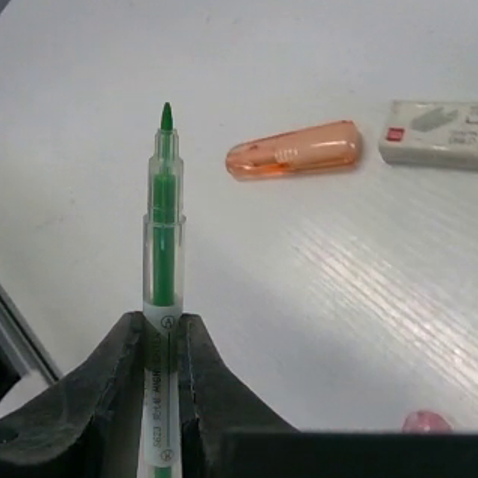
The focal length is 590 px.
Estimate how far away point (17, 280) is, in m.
0.46
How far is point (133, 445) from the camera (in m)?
0.12
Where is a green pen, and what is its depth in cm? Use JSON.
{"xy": [163, 221], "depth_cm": 13.4}
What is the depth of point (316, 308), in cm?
32.5
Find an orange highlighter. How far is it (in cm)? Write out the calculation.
Position in the image: (326, 146)
Edges: (226, 167), (361, 140)
Size in the image = sqrt((361 - 226)^2 + (167 - 140)^2) = 138 px
Real size ≈ 8.6 cm
Distance = focal length * real size / size in the image = 590 * 8.6 / 138 = 36.8 cm
